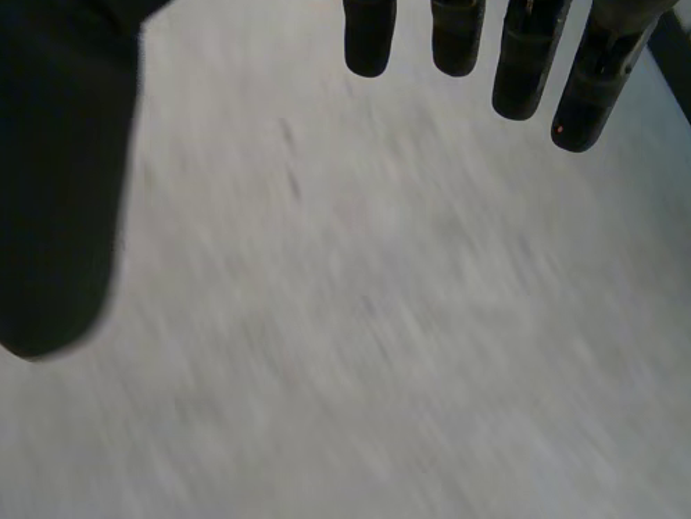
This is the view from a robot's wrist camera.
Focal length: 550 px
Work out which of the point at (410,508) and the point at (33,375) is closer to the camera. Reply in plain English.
Comparing the point at (410,508) with the point at (33,375), the nearer to the camera is the point at (33,375).

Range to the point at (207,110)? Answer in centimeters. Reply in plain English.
Along the camera's viewing axis, the point at (207,110) is 66 centimeters out.

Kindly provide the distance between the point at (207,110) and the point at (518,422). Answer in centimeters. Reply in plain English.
In the real scene, the point at (207,110) and the point at (518,422) are separated by 57 centimeters, point to point.

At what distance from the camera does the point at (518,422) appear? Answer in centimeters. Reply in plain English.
The camera is separated from the point at (518,422) by 74 centimeters.

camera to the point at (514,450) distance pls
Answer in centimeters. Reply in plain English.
Relative to the camera, the point at (514,450) sits at a depth of 72 centimeters.

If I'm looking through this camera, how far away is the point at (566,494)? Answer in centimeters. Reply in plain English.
The estimated depth of the point at (566,494) from the camera is 74 centimeters.

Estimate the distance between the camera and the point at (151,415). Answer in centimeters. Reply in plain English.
Measured from the camera, the point at (151,415) is 54 centimeters away.

